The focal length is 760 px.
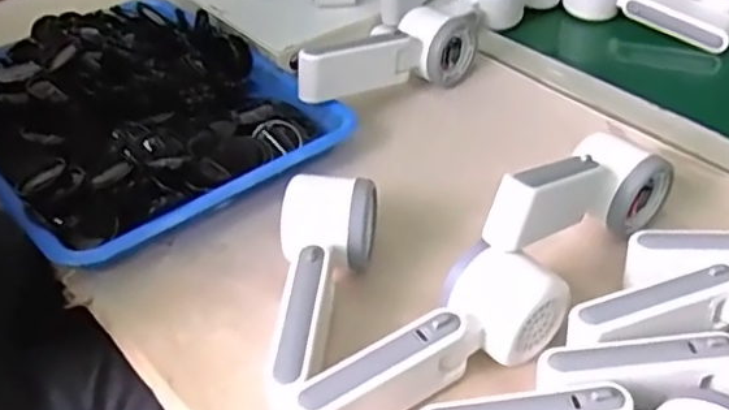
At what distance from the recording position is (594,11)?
0.772 meters

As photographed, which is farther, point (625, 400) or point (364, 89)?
point (364, 89)

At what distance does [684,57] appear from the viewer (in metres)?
0.745

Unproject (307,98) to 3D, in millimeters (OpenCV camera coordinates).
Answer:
(-45, -84, 606)

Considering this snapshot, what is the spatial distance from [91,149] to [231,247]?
14.1 centimetres

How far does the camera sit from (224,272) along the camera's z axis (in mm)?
505

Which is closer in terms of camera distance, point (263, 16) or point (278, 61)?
point (278, 61)

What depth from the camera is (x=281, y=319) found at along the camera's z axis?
16.26 inches

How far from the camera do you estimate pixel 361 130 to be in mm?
611

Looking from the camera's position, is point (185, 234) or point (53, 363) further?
point (53, 363)

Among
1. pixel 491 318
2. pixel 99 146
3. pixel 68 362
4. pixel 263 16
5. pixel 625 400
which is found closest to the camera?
pixel 625 400

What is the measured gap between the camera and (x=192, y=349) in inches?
17.90

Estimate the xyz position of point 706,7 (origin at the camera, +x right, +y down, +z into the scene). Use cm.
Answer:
(32.8, -19.0, 73.4)

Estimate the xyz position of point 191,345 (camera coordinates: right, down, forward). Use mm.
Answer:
(-104, 85, 458)

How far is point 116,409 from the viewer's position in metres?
0.627

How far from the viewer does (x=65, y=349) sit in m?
0.638

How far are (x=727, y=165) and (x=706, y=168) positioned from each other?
1.6 centimetres

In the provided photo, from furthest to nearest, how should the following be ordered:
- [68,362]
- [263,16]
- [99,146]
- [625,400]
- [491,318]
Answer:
[263,16], [68,362], [99,146], [491,318], [625,400]

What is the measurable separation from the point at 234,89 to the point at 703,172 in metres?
0.383

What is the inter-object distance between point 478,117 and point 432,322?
28.6 centimetres

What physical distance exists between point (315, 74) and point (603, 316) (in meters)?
0.298

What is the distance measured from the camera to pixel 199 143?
596 mm

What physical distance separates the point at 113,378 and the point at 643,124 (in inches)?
19.14
